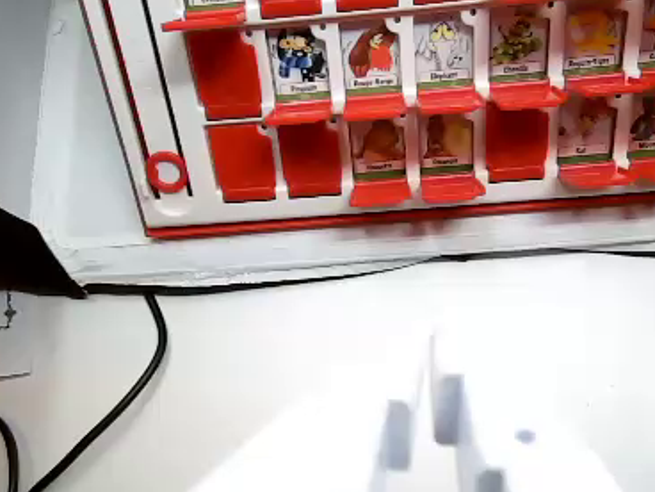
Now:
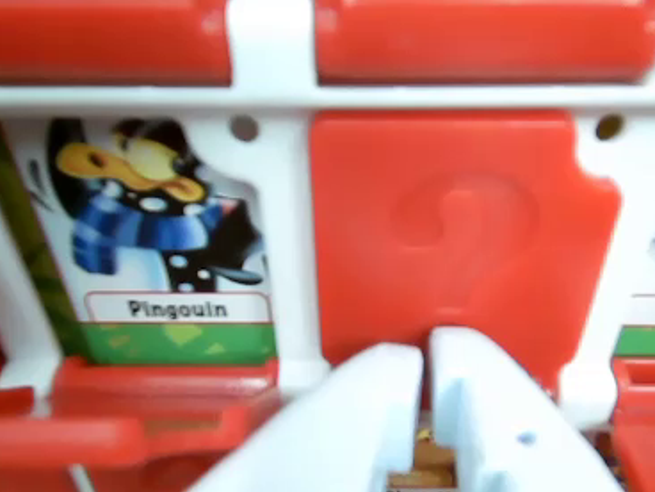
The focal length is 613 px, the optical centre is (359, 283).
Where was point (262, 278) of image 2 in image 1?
[326, 75]
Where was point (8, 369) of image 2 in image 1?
[262, 103]
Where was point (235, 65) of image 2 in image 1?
[321, 10]
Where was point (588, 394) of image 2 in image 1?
[410, 94]
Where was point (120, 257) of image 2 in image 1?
[290, 71]
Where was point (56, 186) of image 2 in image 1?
[277, 51]
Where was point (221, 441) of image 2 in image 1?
[318, 109]
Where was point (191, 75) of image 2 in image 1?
[313, 13]
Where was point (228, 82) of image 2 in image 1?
[320, 14]
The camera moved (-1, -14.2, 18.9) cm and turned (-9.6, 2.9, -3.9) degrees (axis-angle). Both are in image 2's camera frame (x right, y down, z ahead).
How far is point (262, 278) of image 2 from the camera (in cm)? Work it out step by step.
In image 1: (326, 75)
Lens distortion: small
Corrected for the turn = (326, 75) rotated by (9.6, -2.9, 3.9) degrees = (310, -52)
Shift in y = -52 − 278 = -330 px
Pixels from centre = -52 − 283 = -335 px
Depth = (focal length × move down − pixels from centre × move ahead) ÷ shift = (613 × (-14.2) − (-335) × 18.9) ÷ (-330) = (-8704.6 − (-6331.5)) ÷ (-330) = -2373.1 ÷ (-330) = 7.2 cm
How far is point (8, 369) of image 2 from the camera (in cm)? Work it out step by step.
In image 1: (262, 103)
Lens distortion: small
Corrected for the turn = (262, 103) rotated by (9.6, -2.9, 3.9) degrees = (239, -26)
Shift in y = -26 − 369 = -395 px
Pixels from centre = -26 − 283 = -309 px
Depth = (focal length × move down − pixels from centre × move ahead) ÷ shift = (613 × (-14.2) − (-309) × 18.9) ÷ (-395) = (-8704.6 − (-5840.1)) ÷ (-395) = -2864.5 ÷ (-395) = 7.3 cm
